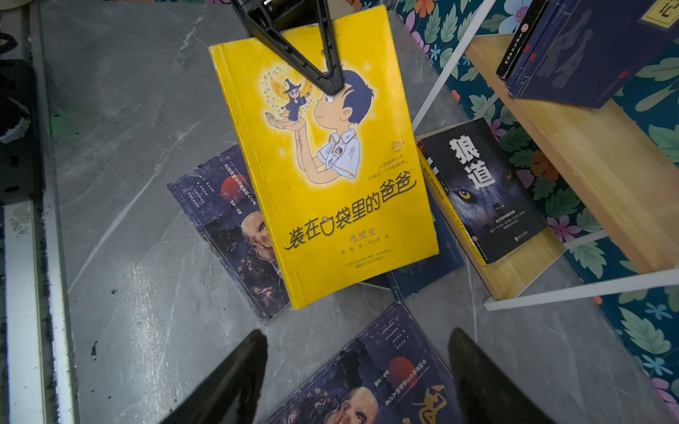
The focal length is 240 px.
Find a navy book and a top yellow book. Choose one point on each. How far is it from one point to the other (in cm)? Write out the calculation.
Navy book: at (213, 192), depth: about 31.6 cm
Top yellow book: at (331, 151), depth: about 20.9 cm
Gap across the image: about 17.0 cm
Depth gap = 31.6 - 20.9 = 10.7 cm
Straight-line distance = sqrt(gap across the image^2 + depth gap^2) = sqrt(17.0^2 + 10.7^2) = 20.1 cm
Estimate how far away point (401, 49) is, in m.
0.619
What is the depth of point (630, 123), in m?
0.317
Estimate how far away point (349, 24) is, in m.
0.195
